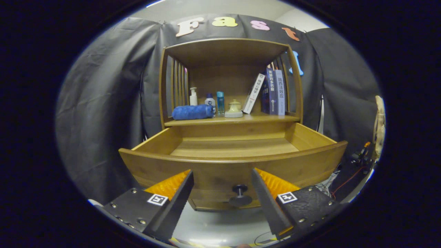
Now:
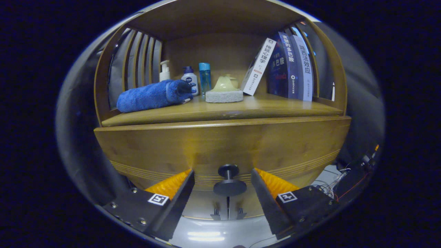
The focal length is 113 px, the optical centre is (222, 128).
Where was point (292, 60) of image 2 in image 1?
[272, 89]
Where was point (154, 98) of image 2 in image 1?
[200, 114]
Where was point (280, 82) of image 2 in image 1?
[266, 104]
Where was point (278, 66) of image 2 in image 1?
[265, 93]
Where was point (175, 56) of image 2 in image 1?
[197, 81]
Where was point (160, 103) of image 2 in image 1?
[202, 116]
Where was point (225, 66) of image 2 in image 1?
[233, 93]
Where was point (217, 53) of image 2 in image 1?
[227, 83]
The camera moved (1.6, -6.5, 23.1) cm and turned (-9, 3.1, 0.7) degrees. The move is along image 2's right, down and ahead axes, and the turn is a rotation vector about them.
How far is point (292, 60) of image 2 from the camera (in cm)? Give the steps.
In image 1: (272, 89)
Lens distortion: too large to triangulate
Estimated depth ≈ 20.9 cm
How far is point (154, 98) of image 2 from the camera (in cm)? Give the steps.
In image 1: (200, 114)
Lens distortion: too large to triangulate
Estimated depth ≈ 17.9 cm
